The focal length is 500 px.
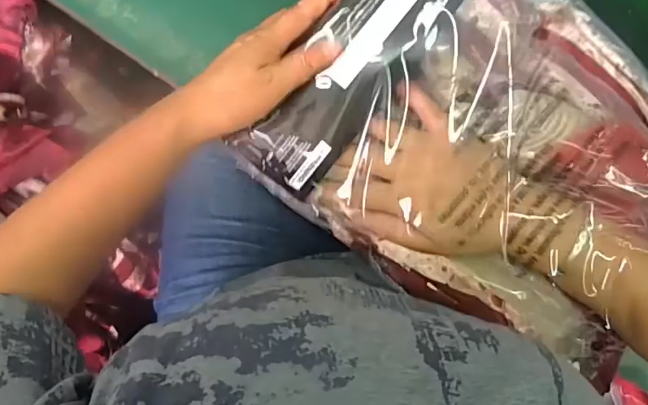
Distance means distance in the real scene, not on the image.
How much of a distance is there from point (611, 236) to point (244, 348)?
0.875 feet

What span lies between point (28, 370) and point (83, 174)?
0.463 feet

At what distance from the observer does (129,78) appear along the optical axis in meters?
0.665

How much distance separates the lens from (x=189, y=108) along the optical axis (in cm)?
33.2

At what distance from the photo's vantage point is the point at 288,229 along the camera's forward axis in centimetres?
52.3

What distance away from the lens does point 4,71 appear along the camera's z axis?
531 millimetres

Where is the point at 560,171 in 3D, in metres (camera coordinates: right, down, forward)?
(0.185, -0.020, 0.360)

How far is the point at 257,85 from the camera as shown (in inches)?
13.44

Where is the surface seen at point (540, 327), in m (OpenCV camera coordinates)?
(0.170, 0.103, 0.363)

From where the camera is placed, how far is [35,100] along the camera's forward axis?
0.562 meters

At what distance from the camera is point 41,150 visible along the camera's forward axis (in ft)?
1.720

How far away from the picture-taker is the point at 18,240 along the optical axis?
295mm

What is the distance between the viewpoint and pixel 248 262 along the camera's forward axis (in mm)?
511

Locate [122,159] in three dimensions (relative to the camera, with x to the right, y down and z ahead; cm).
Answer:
(-13.6, -2.7, 32.0)
